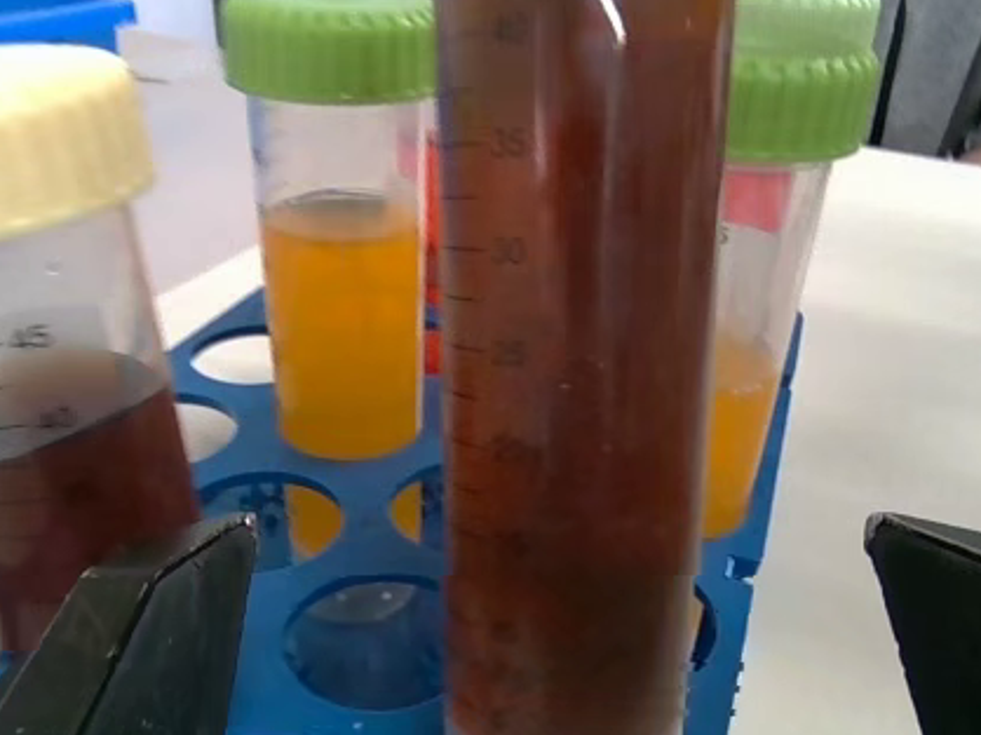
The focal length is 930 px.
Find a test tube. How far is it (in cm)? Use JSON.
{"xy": [580, 43], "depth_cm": 7.6}
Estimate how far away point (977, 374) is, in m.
0.329
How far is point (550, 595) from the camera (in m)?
0.098
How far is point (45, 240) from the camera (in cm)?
9.0
